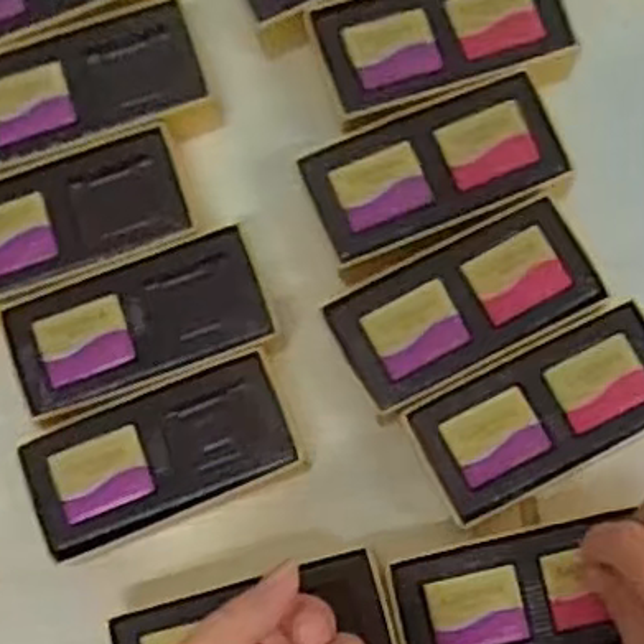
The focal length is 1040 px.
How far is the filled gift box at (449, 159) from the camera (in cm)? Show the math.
Endpoints: (318, 215), (550, 119)
Actual size ~ 11.5 cm
Size in pixels = sqrt((550 - 318)**2 + (215 - 119)**2) = 251 px
Distance from the camera = focal length * actual size / size in pixels = 1040 * 11.5 / 251 = 47.6 cm
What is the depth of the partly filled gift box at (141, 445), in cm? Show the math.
Endpoints: (32, 505), (282, 405)
Actual size ~ 11.8 cm
Size in pixels = sqrt((282 - 32)**2 + (505 - 405)**2) = 269 px
Distance from the camera = focal length * actual size / size in pixels = 1040 * 11.8 / 269 = 45.6 cm
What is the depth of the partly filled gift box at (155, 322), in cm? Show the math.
Endpoints: (14, 369), (259, 279)
Actual size ~ 11.7 cm
Size in pixels = sqrt((259 - 14)**2 + (369 - 279)**2) = 261 px
Distance from the camera = focal length * actual size / size in pixels = 1040 * 11.7 / 261 = 46.6 cm
